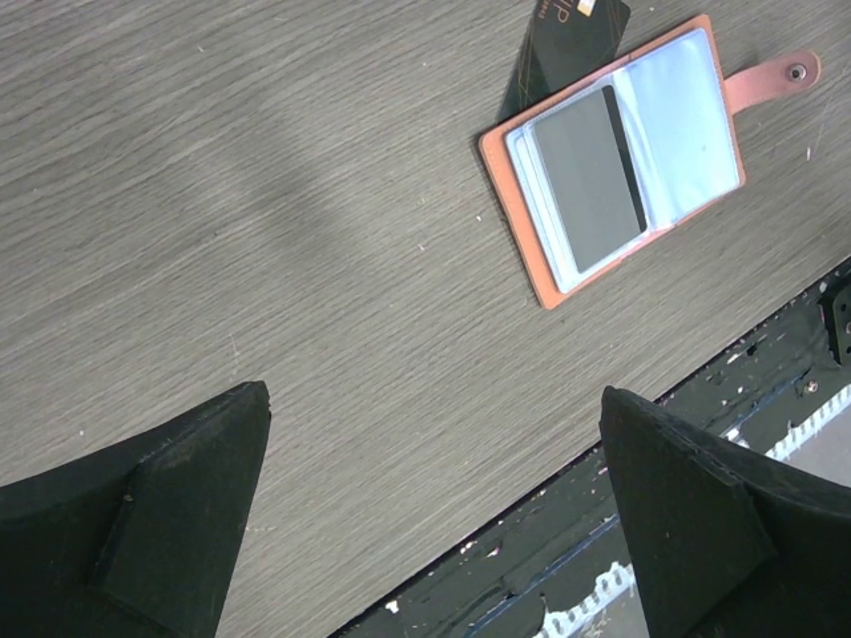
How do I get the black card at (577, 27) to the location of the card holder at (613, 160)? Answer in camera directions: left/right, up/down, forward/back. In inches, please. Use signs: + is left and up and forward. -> -0.9, -2.5, +0.8
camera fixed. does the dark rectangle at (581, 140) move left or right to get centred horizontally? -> left
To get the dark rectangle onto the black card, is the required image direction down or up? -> up
